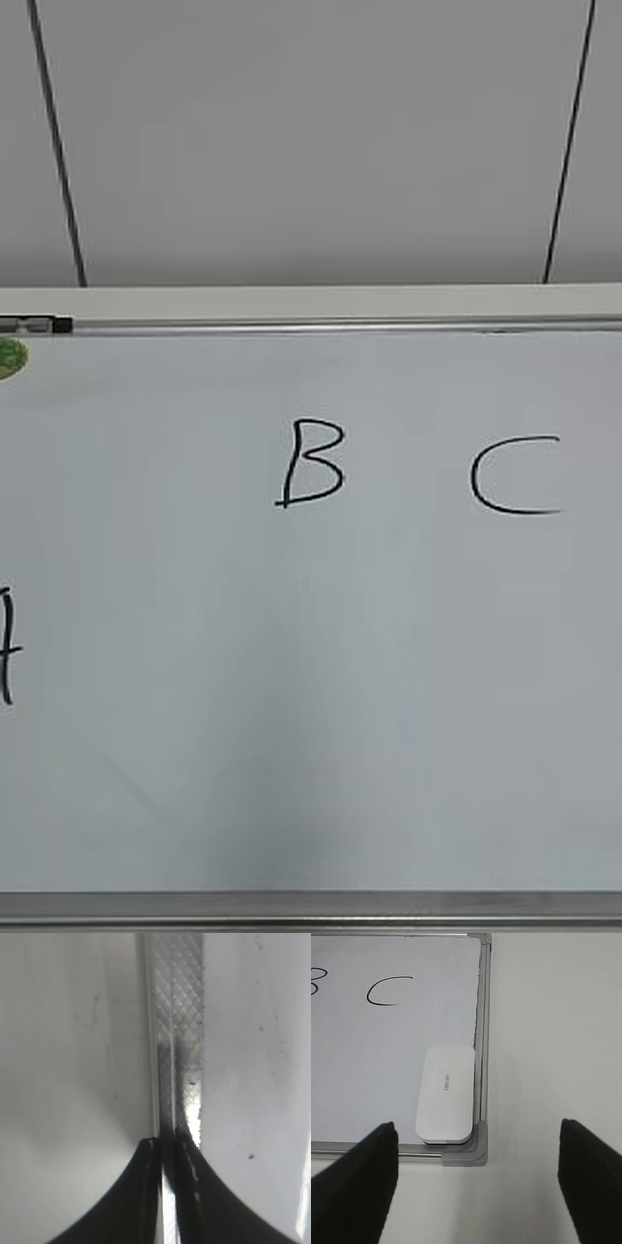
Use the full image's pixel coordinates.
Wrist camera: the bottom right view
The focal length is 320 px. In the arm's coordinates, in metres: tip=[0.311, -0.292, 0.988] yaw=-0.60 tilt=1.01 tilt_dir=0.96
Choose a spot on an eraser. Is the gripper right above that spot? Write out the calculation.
Eraser: pixel (446, 1094)
Where the gripper would land: (471, 1228)
Offset right in the image ≈ -0.027 m
Offset up in the image ≈ 0.132 m
Image right, in the arm's axes = (cos(yaw), sin(yaw)) = (cos(-0.60), sin(-0.60)) = (0.825, -0.565)
Image up, in the arm's axes = (-sin(yaw), cos(yaw)) = (0.565, 0.825)
Move = offset right · image right + offset up · image up = -0.027 · (0.825, -0.565) + 0.132 · (0.565, 0.825) = (0.052, 0.124) m
Goal = tip + move = (0.311, -0.292) + (0.052, 0.124) = (0.363, -0.168) m
Distance to move = √(0.052² + 0.124²) = 0.134 m
Lined up (within 0.02 m)? 0.134 ≥ 0.02, so no
